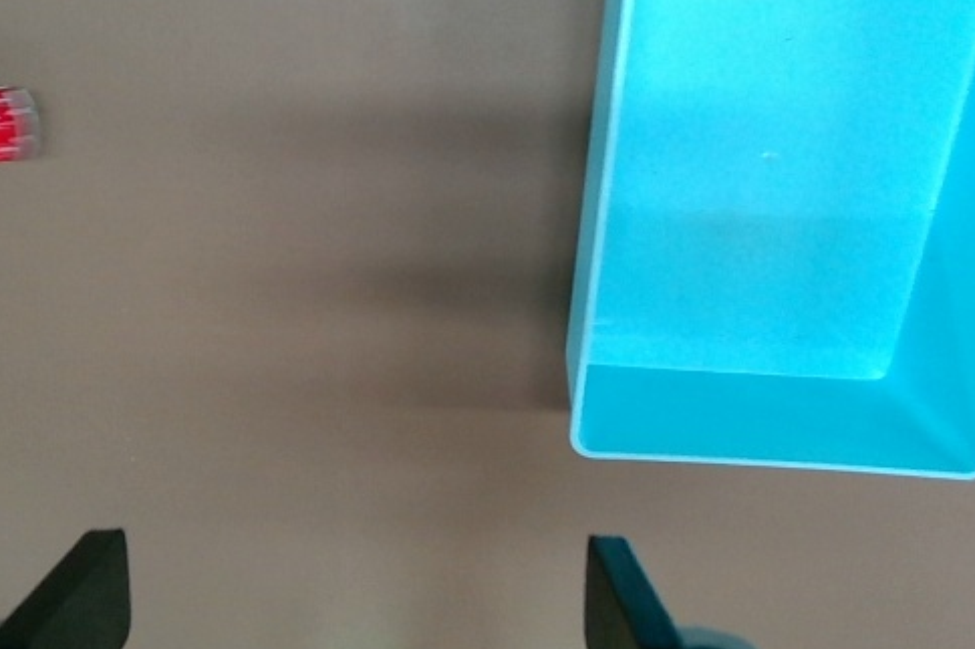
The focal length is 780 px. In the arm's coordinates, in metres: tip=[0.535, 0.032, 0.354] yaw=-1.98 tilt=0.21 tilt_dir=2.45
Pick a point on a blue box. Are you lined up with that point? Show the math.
Blue box: at (816, 256)
Going straight down, the gripper lands at: (426, 188)
Offset right in the image ≈ 0.254 m
Offset up in the image ≈ -0.045 m
Image right, in the arm's axes = (cos(yaw), sin(yaw)) = (cos(-1.98), sin(-1.98)) = (-0.398, -0.917)
Image up, in the arm's axes = (-sin(yaw), cos(yaw)) = (0.917, -0.398)
Move = offset right × image right + offset up × image up = 0.254 × (-0.398, -0.917) + (-0.045) × (0.917, -0.398) = (-0.142, -0.215) m
Goal = tip + move = (0.535, 0.032) + (-0.142, -0.215) = (0.393, -0.183) m
Length of the move = √((-0.142)² + (-0.215)²) = 0.258 m
Lined up (within 0.02 m)? 0.258 ≥ 0.02, so no
